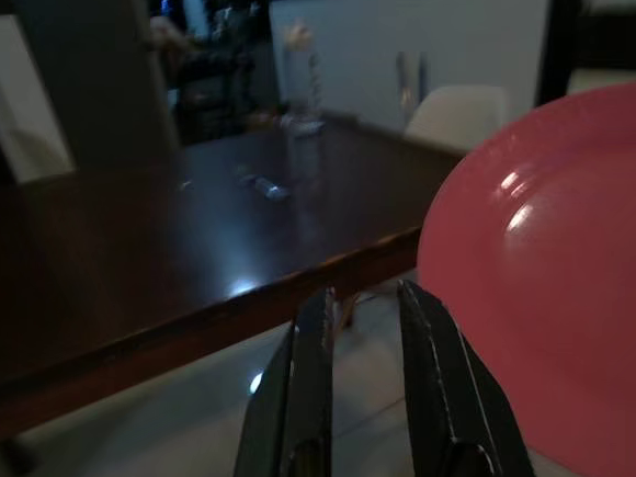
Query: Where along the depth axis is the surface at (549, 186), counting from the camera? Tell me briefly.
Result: The camera is separated from the surface at (549, 186) by 23.7 cm.
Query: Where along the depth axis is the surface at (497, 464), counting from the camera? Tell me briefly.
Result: The camera is separated from the surface at (497, 464) by 6.3 cm.
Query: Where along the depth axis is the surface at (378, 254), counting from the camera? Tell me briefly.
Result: The camera is separated from the surface at (378, 254) by 54.6 cm.
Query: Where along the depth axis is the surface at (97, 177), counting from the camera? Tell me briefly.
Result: The camera is separated from the surface at (97, 177) by 89.7 cm.
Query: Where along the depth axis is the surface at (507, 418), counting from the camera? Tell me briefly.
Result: The camera is separated from the surface at (507, 418) by 7.0 cm.
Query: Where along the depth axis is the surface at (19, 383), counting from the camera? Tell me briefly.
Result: The camera is separated from the surface at (19, 383) by 38.0 cm.
